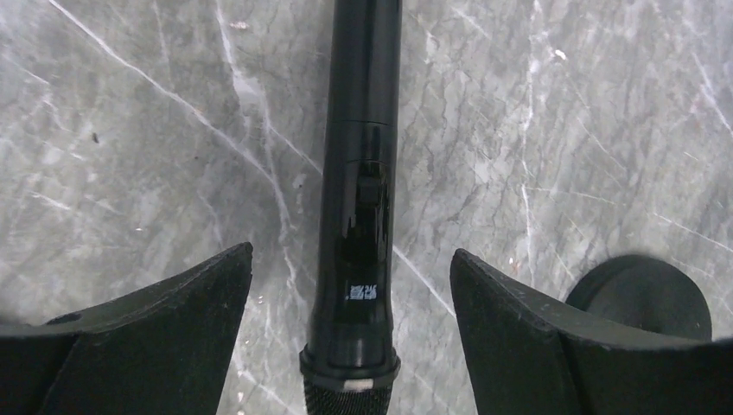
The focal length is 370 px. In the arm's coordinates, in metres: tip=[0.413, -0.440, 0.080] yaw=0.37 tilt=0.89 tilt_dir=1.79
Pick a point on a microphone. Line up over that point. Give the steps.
Microphone: pixel (349, 360)
Spot straight below the gripper: (343, 247)
Error right in the picture ≈ 0.002 m
Error up in the picture ≈ -0.050 m
Picture right, in the arm's axes = (cos(yaw), sin(yaw)) = (cos(0.37), sin(0.37)) = (0.932, 0.362)
Picture up, in the arm's axes = (-sin(yaw), cos(yaw)) = (-0.362, 0.932)
Move = error right * picture right + error up * picture up = 0.002 * (0.932, 0.362) + (-0.050) * (-0.362, 0.932) = (0.020, -0.046) m
Goal = tip + move = (0.413, -0.440) + (0.020, -0.046) = (0.433, -0.486) m
Length of the move = sqrt(0.020^2 + (-0.046)^2) = 0.050 m
Already lined up (within 0.02 m)? 0.050 >= 0.02, so no
